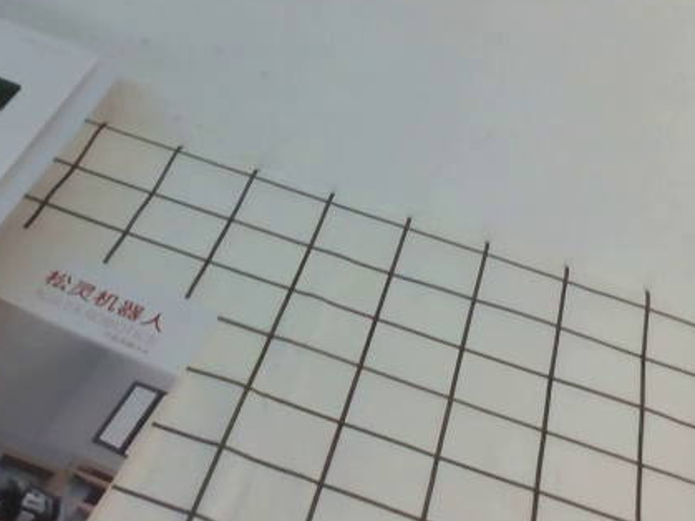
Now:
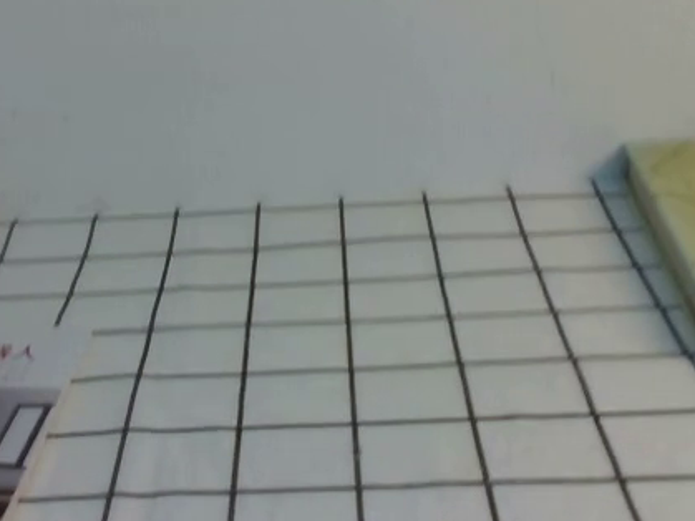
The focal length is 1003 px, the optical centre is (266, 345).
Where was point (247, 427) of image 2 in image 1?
[328, 485]
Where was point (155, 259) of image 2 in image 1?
[295, 248]
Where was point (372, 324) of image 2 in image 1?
[471, 410]
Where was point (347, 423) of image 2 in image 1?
[416, 518]
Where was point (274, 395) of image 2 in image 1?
[361, 458]
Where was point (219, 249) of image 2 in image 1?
[357, 261]
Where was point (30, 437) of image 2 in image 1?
[138, 423]
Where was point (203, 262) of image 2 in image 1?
[338, 270]
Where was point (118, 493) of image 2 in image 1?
[199, 514]
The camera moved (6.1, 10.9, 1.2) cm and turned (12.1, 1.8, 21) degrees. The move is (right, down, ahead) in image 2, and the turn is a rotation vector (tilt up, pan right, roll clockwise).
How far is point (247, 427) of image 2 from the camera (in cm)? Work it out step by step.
Match in image 1: (328, 485)
Lens distortion: small
Without the rotation = (328, 485) rotated by (-12.1, -1.8, -21) degrees = (387, 677)
Shift in y = 677 - 427 = 250 px
Pixels from centre = 677 - 345 = 332 px
Depth = (focal length × move down - pixels from centre × move ahead) / shift = (1003 × 10.9 - 332 × 1.2) / 250 = (10932.7 - 398.4) / 250 = 10534.3 / 250 = 42.1 cm
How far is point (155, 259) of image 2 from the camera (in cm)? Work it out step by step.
Match in image 1: (295, 248)
Lens distortion: small
Without the rotation = (295, 248) rotated by (-12.1, -1.8, -21) degrees = (266, 458)
Shift in y = 458 - 259 = 199 px
Pixels from centre = 458 - 345 = 113 px
Depth = (focal length × move down - pixels from centre × move ahead) / shift = (1003 × 10.9 - 113 × 1.2) / 199 = (10932.7 - 135.6) / 199 = 10797.1 / 199 = 54.3 cm
